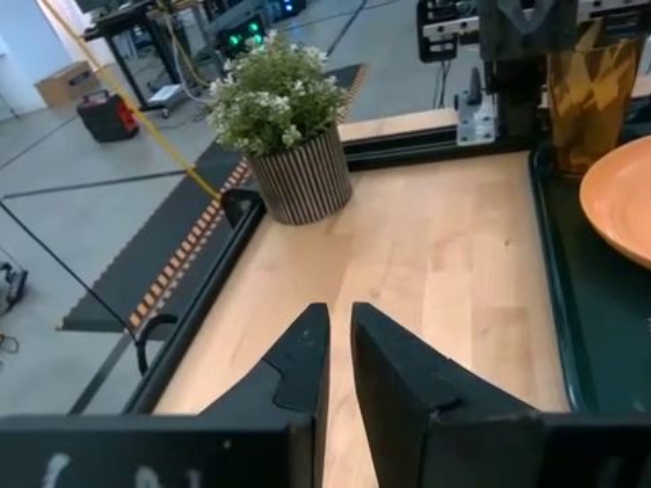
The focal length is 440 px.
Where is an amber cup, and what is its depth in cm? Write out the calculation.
Position in the image: (590, 72)
Edges: (548, 95), (626, 112)
Span in the image = sqrt((626 - 548)^2 + (112 - 95)^2) = 80 px
Real span: about 8.1 cm
Distance from the camera = focal length * real span / span in the image = 440 * 8.1 / 80 = 44.5 cm
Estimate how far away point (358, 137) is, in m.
0.759
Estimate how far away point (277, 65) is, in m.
0.504
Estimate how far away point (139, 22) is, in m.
3.771
